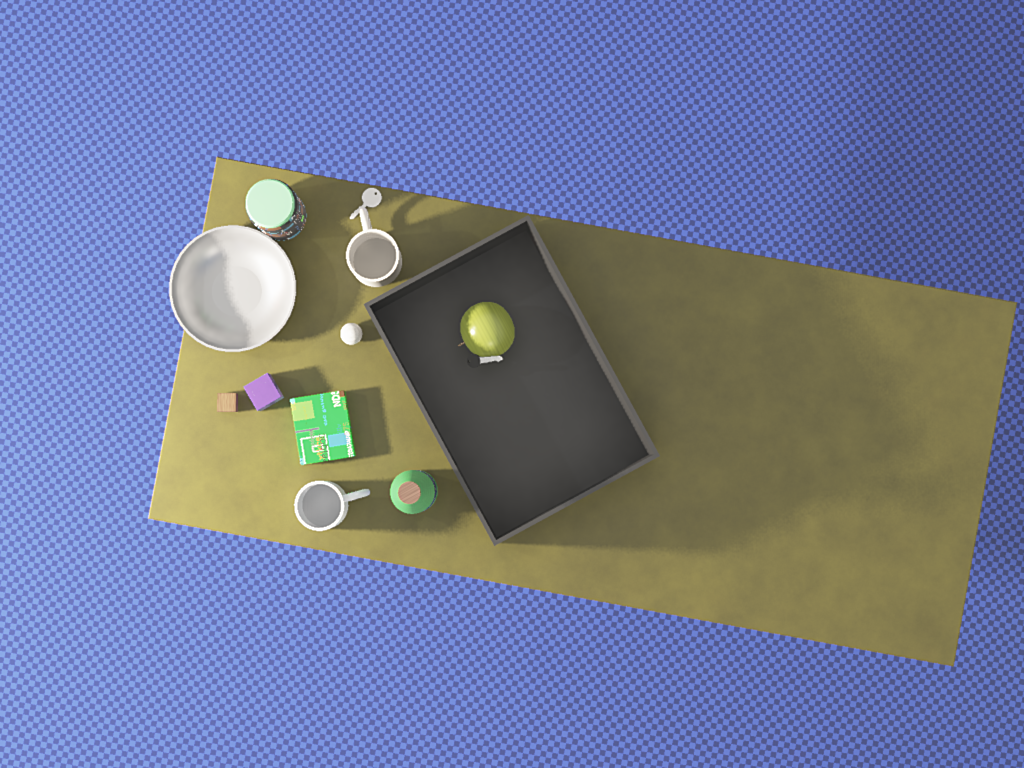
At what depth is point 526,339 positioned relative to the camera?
3043 mm

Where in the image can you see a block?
(227,402)

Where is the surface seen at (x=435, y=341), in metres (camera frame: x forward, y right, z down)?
(3.043, -0.110, -0.061)

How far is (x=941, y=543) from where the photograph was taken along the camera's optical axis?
303.4cm

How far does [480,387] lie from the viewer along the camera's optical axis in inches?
119.69

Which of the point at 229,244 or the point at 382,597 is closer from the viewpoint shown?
the point at 229,244

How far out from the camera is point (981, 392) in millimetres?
3043

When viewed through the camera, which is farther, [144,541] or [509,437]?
[144,541]

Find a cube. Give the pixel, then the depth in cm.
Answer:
(263,392), 300.4 cm

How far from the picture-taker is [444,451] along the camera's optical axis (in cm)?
292.0

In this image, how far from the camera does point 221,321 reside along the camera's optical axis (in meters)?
3.042

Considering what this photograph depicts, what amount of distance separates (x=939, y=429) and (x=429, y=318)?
2.462ft

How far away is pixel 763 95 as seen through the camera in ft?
12.673

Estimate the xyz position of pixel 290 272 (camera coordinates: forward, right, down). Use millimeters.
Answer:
(3011, -315, -159)

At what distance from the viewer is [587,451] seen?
303.6 cm

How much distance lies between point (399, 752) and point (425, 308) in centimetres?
109.5

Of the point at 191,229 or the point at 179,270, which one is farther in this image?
the point at 191,229

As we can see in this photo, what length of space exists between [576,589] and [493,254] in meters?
0.496

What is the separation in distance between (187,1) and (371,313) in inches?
46.76
